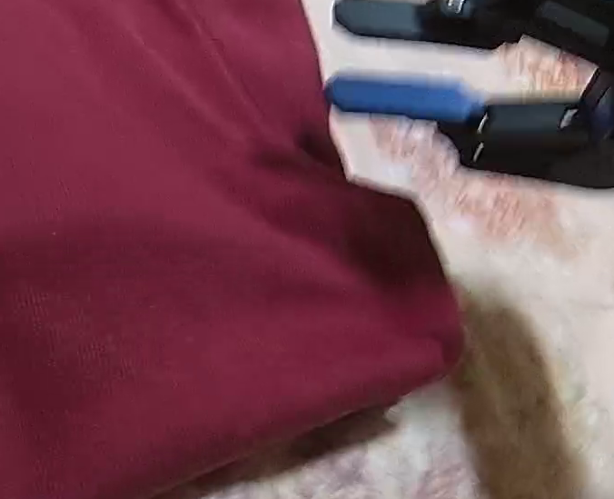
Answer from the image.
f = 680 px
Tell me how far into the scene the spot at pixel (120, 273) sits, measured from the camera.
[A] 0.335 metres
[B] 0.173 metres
[B] 0.173 metres
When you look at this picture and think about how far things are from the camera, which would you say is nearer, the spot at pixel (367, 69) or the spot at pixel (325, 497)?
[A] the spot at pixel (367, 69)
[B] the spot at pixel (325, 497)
[B] the spot at pixel (325, 497)
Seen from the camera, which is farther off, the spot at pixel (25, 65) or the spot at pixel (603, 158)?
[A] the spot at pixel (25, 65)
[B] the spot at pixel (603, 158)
[B] the spot at pixel (603, 158)
